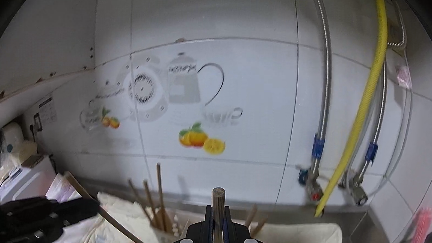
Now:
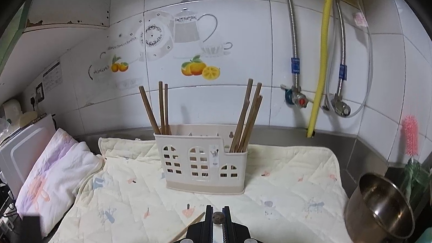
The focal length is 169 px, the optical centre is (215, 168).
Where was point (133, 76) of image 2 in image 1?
[126, 136]
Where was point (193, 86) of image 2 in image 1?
[193, 159]
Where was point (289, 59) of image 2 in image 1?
[312, 135]
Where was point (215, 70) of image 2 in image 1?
[219, 143]
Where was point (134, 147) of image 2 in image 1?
[133, 210]
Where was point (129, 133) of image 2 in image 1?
[127, 194]
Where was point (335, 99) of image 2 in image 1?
[354, 180]
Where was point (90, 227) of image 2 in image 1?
out of view
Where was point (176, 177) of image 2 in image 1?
out of view
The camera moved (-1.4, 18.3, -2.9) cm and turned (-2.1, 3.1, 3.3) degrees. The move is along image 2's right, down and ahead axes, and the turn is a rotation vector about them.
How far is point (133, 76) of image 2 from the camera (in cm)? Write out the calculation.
Same point in image 1: (126, 136)
Lens distortion: too large to triangulate
Depth by eye ~ 38.9 cm
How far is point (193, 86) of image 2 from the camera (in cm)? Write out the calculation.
Same point in image 1: (193, 159)
Lens distortion: too large to triangulate
Depth by eye ~ 40.2 cm
